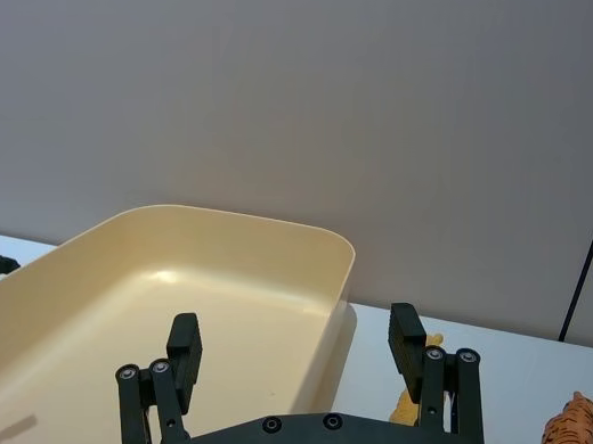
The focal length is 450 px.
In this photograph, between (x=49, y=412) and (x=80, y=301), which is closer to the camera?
(x=49, y=412)

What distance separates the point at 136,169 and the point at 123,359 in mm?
203

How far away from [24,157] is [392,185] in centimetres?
42.5

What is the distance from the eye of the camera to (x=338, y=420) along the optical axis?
0.374 feet

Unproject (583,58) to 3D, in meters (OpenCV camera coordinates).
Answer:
(0.195, -0.111, 0.309)

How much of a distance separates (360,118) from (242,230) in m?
0.16

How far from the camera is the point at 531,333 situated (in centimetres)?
41.7

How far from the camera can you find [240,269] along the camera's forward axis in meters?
0.46

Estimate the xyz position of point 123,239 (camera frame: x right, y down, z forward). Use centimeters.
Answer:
(-17.4, 1.8, 44.6)

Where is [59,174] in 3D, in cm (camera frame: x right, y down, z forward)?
(-27.6, -5.5, 51.4)

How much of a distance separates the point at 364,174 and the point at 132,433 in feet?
1.01

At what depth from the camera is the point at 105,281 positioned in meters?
0.43

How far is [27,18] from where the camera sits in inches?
16.96

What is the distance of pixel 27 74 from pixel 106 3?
0.13m

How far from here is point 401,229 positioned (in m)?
0.41

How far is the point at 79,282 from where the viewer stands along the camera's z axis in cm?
40.2

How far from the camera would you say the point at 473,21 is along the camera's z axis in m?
0.32

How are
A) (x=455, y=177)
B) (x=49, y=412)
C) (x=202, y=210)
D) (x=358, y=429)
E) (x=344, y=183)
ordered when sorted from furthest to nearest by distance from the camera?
(x=202, y=210), (x=344, y=183), (x=455, y=177), (x=49, y=412), (x=358, y=429)

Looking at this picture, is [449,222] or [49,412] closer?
[49,412]

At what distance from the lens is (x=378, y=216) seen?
41.4 cm

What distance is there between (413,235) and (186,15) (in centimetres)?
27.7

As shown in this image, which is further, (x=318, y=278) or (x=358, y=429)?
(x=318, y=278)

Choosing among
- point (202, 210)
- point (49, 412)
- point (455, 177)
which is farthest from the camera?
point (202, 210)
